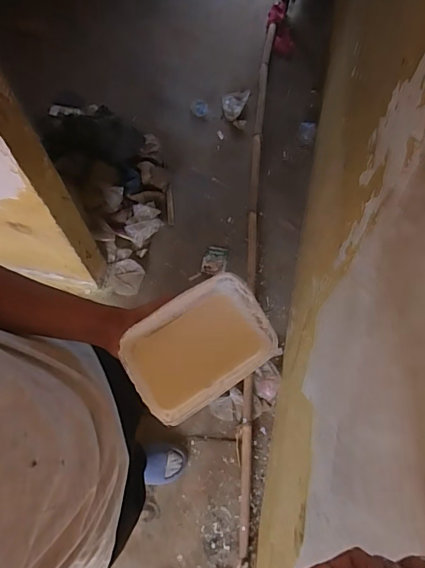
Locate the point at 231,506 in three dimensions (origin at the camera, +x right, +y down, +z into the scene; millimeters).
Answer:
(61, 699, 1297)

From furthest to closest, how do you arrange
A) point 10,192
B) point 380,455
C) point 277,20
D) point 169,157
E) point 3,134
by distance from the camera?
point 277,20 > point 169,157 > point 10,192 > point 3,134 > point 380,455

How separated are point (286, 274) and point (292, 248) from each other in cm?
10.8

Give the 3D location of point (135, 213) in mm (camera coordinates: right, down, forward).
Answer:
(-294, -269, 1577)

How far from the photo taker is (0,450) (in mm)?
322

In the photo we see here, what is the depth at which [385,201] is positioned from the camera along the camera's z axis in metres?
0.662

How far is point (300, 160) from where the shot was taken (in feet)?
5.806

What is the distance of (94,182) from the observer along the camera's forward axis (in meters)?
1.530

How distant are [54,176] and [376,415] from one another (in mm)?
897

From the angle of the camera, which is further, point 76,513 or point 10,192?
point 10,192

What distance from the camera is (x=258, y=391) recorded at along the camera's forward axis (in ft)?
4.595

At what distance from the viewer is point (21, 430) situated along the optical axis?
1.134ft

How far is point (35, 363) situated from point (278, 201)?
1.386 metres

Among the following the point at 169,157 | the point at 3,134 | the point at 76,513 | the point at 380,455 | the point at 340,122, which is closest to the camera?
the point at 76,513

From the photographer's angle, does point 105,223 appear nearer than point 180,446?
No

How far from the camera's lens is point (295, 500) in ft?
4.156

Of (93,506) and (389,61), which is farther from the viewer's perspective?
(389,61)

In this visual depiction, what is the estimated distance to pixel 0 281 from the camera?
17.68 inches

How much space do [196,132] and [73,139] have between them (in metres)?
0.534

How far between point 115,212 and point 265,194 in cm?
61.5

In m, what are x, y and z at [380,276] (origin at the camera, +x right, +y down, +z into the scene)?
(0.252, -0.011, 0.617)

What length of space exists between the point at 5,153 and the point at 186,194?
931mm

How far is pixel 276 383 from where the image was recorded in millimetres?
1401
